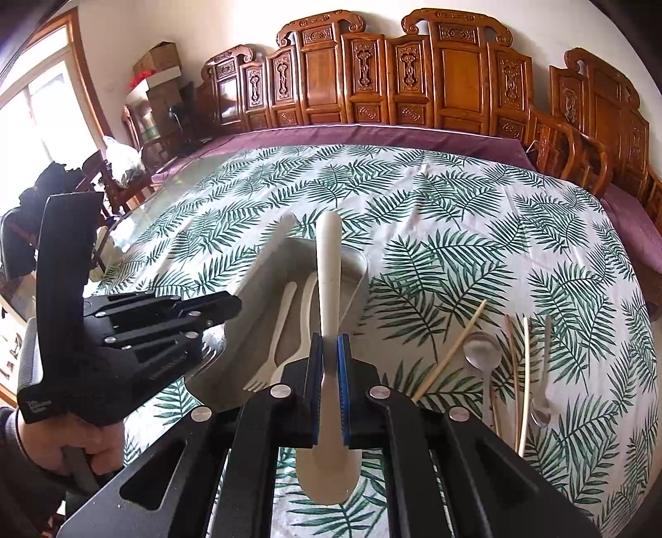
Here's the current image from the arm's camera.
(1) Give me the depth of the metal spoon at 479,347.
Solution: roughly 22.6 centimetres
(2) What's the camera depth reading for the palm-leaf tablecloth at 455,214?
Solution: roughly 36.5 centimetres
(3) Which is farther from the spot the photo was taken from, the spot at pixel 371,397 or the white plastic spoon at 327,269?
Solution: the white plastic spoon at 327,269
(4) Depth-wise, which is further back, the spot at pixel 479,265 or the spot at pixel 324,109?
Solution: the spot at pixel 324,109
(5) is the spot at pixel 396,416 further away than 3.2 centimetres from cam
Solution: yep
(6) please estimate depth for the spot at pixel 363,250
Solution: roughly 34.3 centimetres
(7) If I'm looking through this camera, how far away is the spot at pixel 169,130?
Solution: roughly 133.1 centimetres
